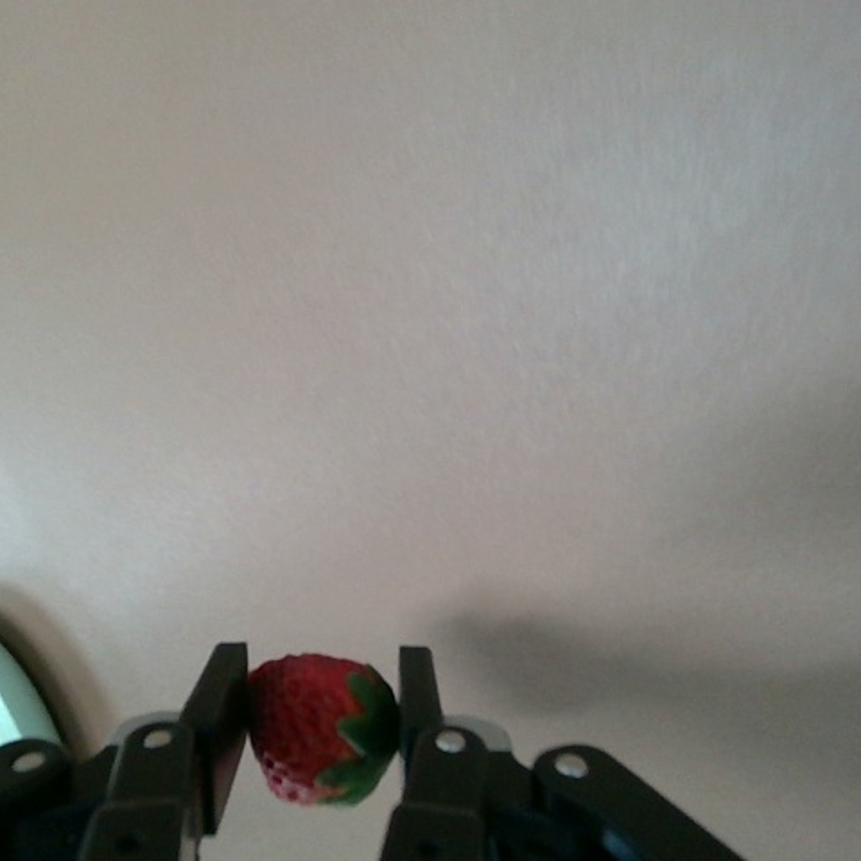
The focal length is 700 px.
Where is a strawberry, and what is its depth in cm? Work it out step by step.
Pixel: (314, 721)
Edges: (323, 655), (323, 804)
Apparent size = 804 - 655 = 149 px
Physical size ~ 2.9 cm
Depth = focal length * physical size / apparent size = 700 * 2.9 / 149 = 13.6 cm
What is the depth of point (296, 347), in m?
0.22
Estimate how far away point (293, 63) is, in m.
0.20
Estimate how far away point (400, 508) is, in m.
0.21
